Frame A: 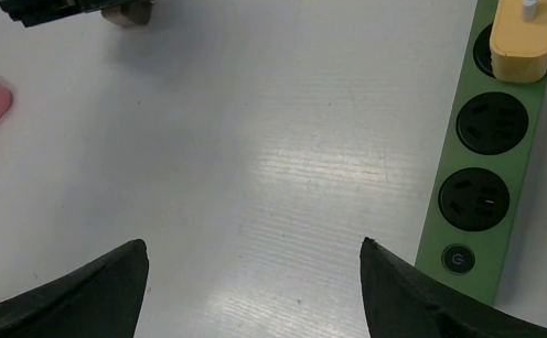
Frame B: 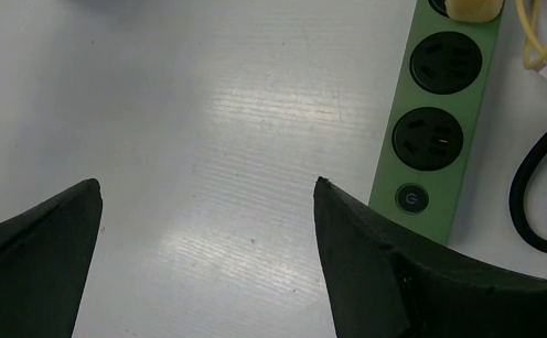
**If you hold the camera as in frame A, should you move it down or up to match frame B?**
down

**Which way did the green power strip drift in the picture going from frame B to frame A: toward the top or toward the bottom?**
toward the bottom

